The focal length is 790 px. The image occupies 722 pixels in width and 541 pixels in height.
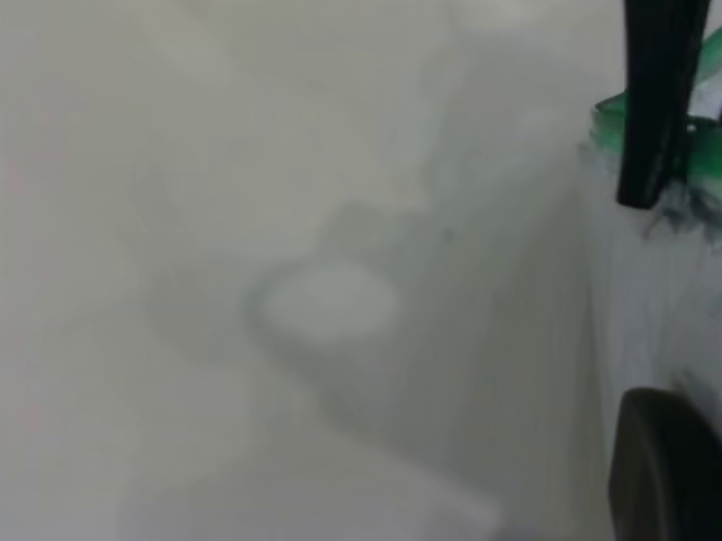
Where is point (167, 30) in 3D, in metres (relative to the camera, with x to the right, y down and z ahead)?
(-0.088, -0.110, 0.369)

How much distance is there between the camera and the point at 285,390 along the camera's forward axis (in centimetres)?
26.3

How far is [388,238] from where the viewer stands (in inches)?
11.72

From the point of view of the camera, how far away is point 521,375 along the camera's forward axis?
0.263m

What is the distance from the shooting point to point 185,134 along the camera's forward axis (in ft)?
1.086

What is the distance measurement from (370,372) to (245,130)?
0.407 ft

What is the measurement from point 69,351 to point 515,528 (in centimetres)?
15.7

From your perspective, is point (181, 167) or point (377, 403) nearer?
point (377, 403)

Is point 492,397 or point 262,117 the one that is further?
point 262,117

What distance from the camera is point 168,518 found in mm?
240

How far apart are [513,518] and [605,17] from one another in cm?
24.1

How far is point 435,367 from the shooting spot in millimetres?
266

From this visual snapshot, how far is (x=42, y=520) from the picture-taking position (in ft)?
0.791

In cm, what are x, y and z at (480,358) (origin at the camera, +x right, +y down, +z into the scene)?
(4.0, 3.0, 26.7)

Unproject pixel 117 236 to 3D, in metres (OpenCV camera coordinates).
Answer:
(-0.091, -0.013, 0.302)

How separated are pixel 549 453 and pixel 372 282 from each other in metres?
0.085

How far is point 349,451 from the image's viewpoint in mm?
250

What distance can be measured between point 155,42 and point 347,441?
0.213m

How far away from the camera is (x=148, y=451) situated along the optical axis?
252mm

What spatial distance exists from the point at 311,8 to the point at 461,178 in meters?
0.124

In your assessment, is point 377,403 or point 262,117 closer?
point 377,403
